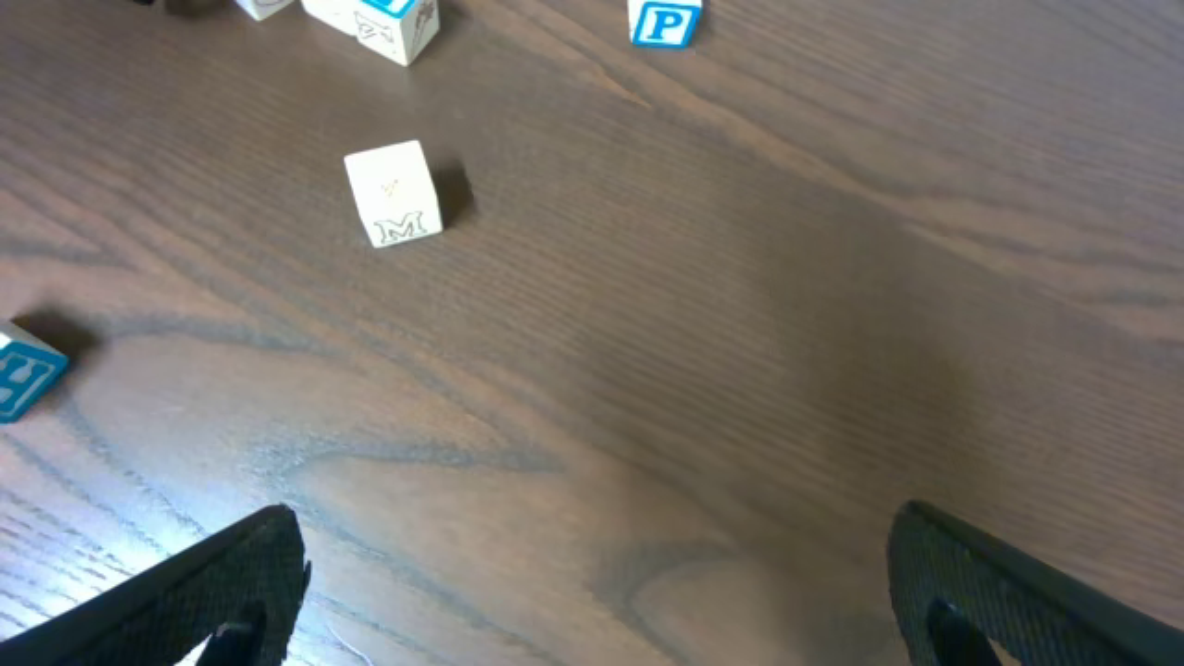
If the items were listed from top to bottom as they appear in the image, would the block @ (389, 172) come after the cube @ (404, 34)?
Yes
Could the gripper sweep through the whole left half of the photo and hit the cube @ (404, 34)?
Yes
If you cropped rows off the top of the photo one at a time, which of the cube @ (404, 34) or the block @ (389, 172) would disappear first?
The cube
